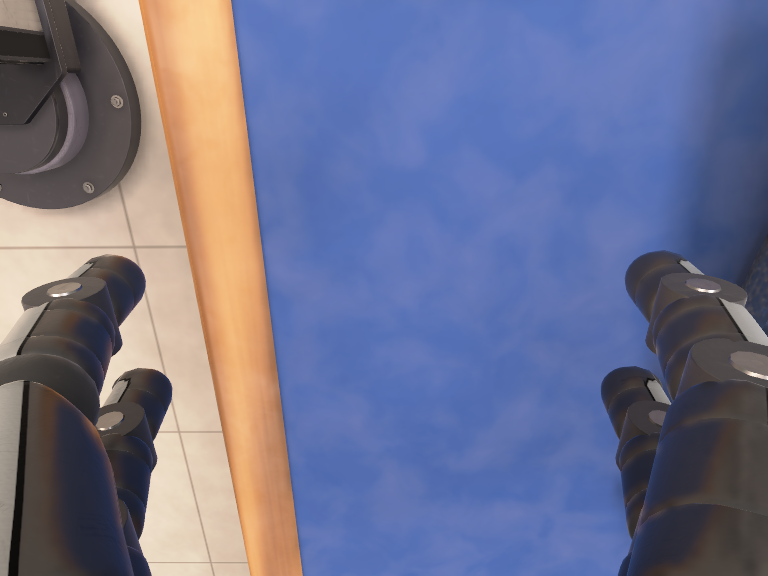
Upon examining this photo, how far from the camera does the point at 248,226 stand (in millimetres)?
325

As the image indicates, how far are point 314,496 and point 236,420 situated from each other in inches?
3.86

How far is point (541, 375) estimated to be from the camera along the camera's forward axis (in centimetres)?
35.7

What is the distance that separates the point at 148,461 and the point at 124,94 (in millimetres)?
1106

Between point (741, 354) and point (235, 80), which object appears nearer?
point (741, 354)

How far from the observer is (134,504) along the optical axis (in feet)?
0.327

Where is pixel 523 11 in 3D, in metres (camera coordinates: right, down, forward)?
(0.078, -0.154, 0.258)

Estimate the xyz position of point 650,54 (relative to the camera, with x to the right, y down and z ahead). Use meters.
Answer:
(0.153, -0.134, 0.266)

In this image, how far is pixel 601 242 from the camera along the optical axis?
1.026 ft

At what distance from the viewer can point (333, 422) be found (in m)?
0.377

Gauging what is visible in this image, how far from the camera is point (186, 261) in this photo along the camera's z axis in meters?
1.194

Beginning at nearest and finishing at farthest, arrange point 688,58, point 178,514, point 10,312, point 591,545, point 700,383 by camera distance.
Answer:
point 700,383
point 688,58
point 591,545
point 10,312
point 178,514

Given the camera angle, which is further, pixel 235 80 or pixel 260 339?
pixel 260 339

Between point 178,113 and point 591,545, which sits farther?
point 591,545

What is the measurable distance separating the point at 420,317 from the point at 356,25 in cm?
19.1

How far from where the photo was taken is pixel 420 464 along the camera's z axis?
1.296 ft

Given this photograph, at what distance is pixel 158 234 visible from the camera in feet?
3.824

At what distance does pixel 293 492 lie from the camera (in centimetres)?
41.2

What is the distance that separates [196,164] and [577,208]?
0.253m

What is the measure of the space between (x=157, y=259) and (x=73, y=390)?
4.075 feet

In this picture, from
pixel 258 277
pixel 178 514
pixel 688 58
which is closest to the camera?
pixel 688 58

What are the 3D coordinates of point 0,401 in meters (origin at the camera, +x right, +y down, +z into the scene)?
(-0.053, 0.016, 0.064)

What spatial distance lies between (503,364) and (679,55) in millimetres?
225
